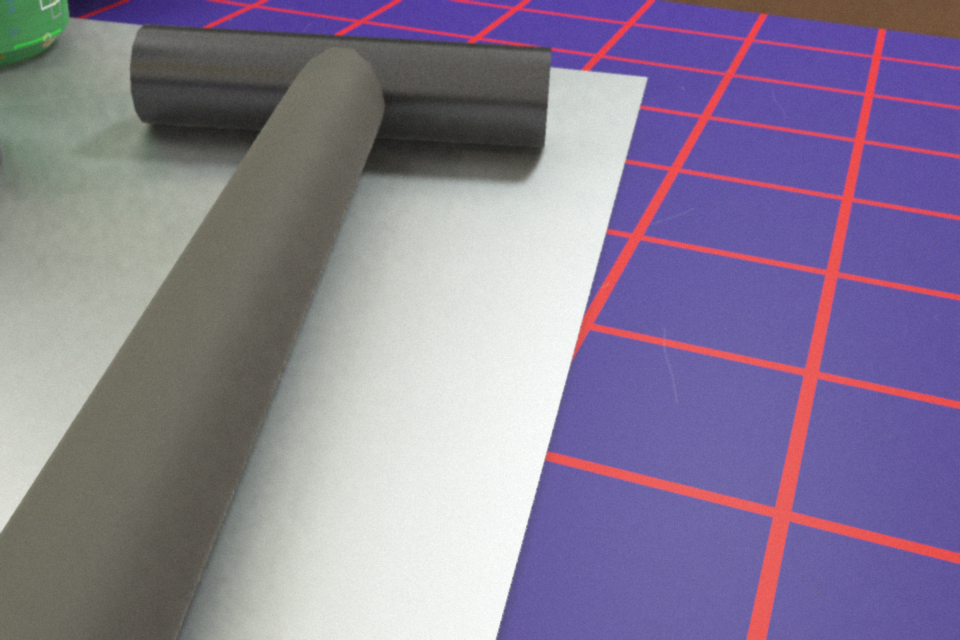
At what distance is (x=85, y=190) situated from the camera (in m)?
0.275

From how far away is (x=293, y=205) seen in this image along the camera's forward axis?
0.709 ft

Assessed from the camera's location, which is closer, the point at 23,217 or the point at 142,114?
the point at 23,217

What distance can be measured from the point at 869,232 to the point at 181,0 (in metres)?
0.279

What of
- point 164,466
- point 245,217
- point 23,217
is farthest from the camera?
point 23,217

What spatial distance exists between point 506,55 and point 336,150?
7.1 cm

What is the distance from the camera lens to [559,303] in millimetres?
235

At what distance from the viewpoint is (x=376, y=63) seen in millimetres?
295

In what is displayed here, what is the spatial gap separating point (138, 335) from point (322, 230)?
2.25 inches

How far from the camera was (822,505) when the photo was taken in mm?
183

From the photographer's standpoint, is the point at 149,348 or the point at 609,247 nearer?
the point at 149,348

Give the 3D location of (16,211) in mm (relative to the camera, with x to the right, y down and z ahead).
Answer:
(-108, -25, 263)

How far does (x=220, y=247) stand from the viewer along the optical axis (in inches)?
7.69

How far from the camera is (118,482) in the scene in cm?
14.0

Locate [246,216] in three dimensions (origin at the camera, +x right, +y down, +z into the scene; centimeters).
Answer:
(-4.3, -1.9, 20.7)

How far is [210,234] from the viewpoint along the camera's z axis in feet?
0.661

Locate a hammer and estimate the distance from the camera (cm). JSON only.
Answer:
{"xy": [230, 304], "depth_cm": 18.1}

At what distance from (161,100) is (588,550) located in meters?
0.188
